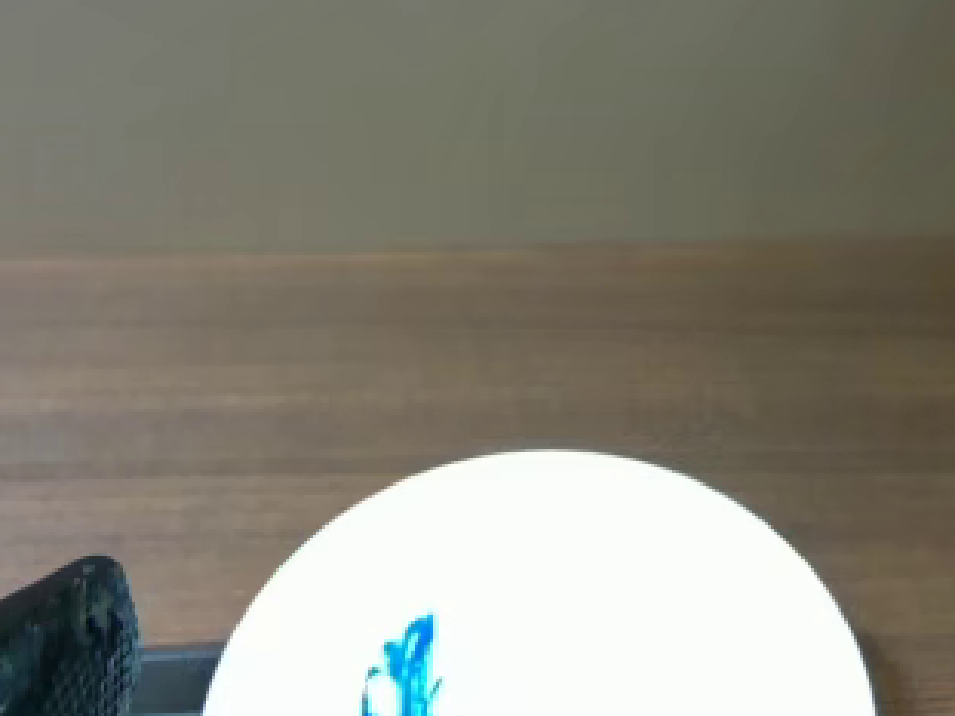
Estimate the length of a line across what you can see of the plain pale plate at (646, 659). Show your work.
Actual span ≈ 17.6 cm
Edge pixels: (241, 625), (845, 625)
Span in pixels = 845 − 241 = 604 px
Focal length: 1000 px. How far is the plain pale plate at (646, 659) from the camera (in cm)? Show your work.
Depth = focal length × actual span ÷ span in pixels = 1000 × 17.6 ÷ 604 = 29.1 cm
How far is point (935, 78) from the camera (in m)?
0.611
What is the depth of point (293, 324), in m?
0.537
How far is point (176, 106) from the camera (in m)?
0.580
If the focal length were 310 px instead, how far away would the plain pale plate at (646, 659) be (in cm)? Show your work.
Depth = focal length × actual span ÷ span in pixels = 310 × 17.6 ÷ 604 = 9.0 cm
